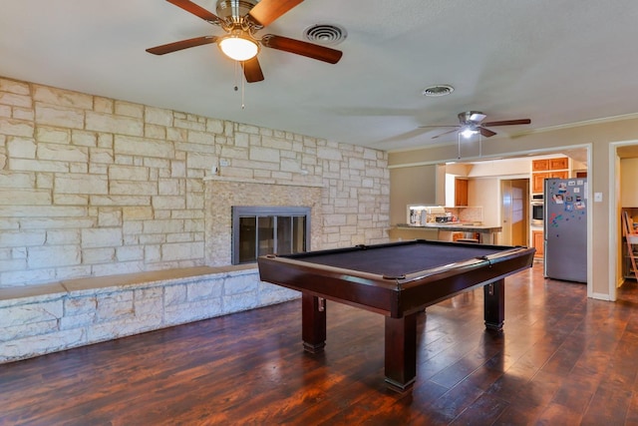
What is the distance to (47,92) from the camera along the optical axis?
3170 millimetres

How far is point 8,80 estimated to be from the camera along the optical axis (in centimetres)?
299

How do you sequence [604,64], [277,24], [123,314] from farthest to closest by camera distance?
[123,314] > [604,64] > [277,24]

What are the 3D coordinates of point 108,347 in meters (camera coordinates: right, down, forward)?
(-1.81, 1.16, 2.93)

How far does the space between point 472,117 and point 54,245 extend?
4436 millimetres

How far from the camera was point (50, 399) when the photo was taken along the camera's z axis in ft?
6.98

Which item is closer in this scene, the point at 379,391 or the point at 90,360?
the point at 379,391

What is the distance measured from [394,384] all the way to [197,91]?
9.87ft

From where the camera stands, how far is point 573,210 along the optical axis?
5281mm

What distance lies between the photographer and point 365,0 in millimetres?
1842

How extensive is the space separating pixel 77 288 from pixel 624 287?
6.82m

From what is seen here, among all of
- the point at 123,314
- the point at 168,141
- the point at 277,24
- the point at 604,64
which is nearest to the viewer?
the point at 277,24

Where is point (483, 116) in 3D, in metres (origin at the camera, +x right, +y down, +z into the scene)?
(1.80, -1.05, 3.71)

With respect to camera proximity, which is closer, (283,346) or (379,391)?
(379,391)

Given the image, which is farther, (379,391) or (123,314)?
(123,314)

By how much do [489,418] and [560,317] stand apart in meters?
2.36

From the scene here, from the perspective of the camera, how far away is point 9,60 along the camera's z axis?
2.61m

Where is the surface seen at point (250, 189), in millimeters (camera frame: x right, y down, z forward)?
(-877, -307, 4383)

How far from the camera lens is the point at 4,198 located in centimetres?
300

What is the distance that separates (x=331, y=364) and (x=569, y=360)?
183 cm

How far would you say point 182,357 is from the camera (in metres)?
2.72

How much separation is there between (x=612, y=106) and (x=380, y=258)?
3136 millimetres

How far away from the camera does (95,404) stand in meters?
2.07
